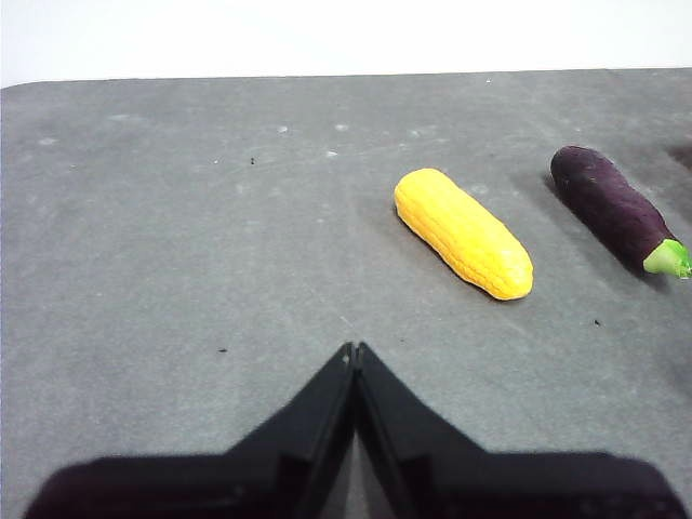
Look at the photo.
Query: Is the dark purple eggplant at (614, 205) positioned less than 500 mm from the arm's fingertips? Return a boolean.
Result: True
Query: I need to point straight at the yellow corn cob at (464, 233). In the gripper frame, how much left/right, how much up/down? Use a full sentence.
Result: The in-plane displacement from the gripper axis to the yellow corn cob at (464, 233) amounts to 7.1 cm right and 2.2 cm down.
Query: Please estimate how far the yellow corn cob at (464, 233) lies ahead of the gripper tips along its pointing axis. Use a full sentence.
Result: The yellow corn cob at (464, 233) lies ahead of the gripper tips, along the gripper axis, by 18.6 cm.
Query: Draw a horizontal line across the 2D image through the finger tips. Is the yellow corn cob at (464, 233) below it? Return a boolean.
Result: False.
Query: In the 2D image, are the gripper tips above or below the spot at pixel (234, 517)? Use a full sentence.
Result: The gripper tips appear above the spot at pixel (234, 517) in the 2D image.
